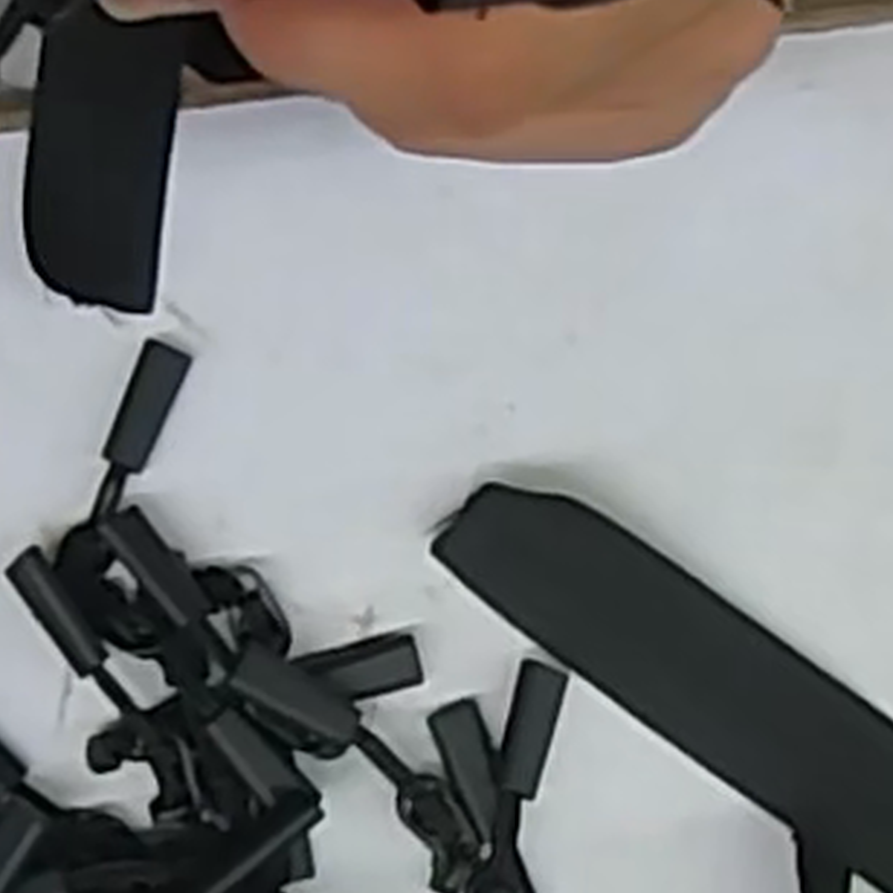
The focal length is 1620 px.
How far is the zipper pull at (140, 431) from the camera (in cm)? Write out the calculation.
Edge pixels: (171, 342), (94, 524)
True span: about 3.6 cm
Span in the image = sqrt((171 - 94)^2 + (524 - 342)^2) = 198 px
Distance = focal length * true span / span in the image = 1620 * 3.6 / 198 = 29.5 cm
